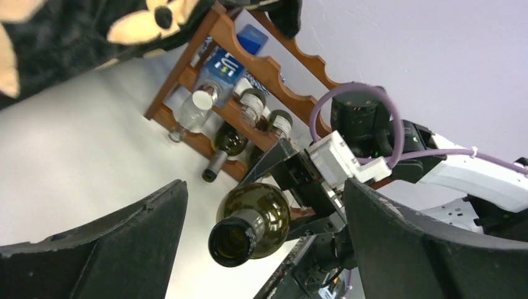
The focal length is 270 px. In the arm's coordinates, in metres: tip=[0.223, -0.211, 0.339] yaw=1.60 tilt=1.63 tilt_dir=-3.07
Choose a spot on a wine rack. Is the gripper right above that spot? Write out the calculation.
Wine rack: pixel (216, 27)
Going straight down, the gripper lands at: (227, 214)
Offset right in the image: about -0.031 m
Offset up in the image: about 0.321 m
Image right, in the arm's axes = (cos(yaw), sin(yaw)) = (cos(1.60), sin(1.60)) = (-0.029, 1.000)
Image up, in the arm's axes = (-sin(yaw), cos(yaw)) = (-1.000, -0.029)
Move = offset right * image right + offset up * image up = -0.031 * (-0.029, 1.000) + 0.321 * (-1.000, -0.029) = (-0.320, -0.040) m
Goal = tip + move = (0.223, -0.211) + (-0.320, -0.040) = (-0.097, -0.251) m
Length of the move = sqrt((-0.320)^2 + (-0.040)^2) = 0.322 m
Lined up (within 0.02 m)? 0.322 >= 0.02, so no
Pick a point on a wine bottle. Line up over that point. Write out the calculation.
Wine bottle: pixel (230, 141)
Going straight down, the gripper lands at: (227, 214)
Offset right in the image: about 0.108 m
Offset up in the image: about 0.315 m
Image right, in the arm's axes = (cos(yaw), sin(yaw)) = (cos(1.60), sin(1.60)) = (-0.029, 1.000)
Image up, in the arm's axes = (-sin(yaw), cos(yaw)) = (-1.000, -0.029)
Move = offset right * image right + offset up * image up = 0.108 * (-0.029, 1.000) + 0.315 * (-1.000, -0.029) = (-0.318, 0.099) m
Goal = tip + move = (0.223, -0.211) + (-0.318, 0.099) = (-0.095, -0.112) m
Length of the move = sqrt((-0.318)^2 + 0.099^2) = 0.333 m
Already lined up (within 0.02 m)? 0.333 >= 0.02, so no
